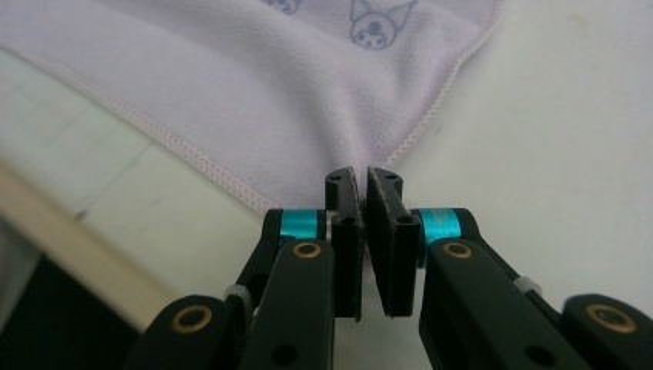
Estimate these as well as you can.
Depth estimate for the point at (207, 80), please. Roughly is fine.
=> Approx. 148 mm.
The point at (39, 70) or the point at (94, 315): which one is farther away from the camera?
=> The point at (39, 70).
From where this photo was taken, how far away is the point at (154, 287)? Roughly is fine.
=> Approx. 114 mm.
Give the 3D distance separating the point at (207, 80) and the point at (103, 210). Roughly is fine.
=> Approx. 68 mm.
